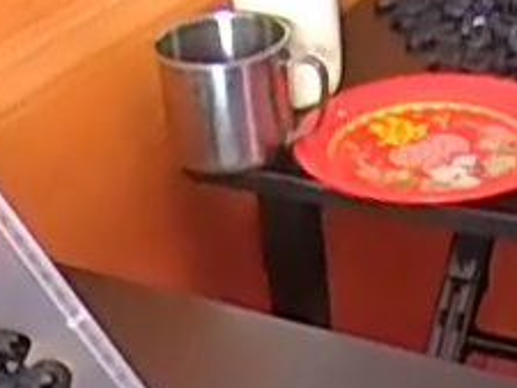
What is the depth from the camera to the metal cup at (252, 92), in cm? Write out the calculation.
Edges: (161, 90), (331, 90)
Real size across the line of sight ~ 10.7 cm
Size in the image = 331 - 161 = 170 px
Focal length ~ 1300 px
Distance = focal length * real size / size in the image = 1300 * 10.7 / 170 = 81.8 cm
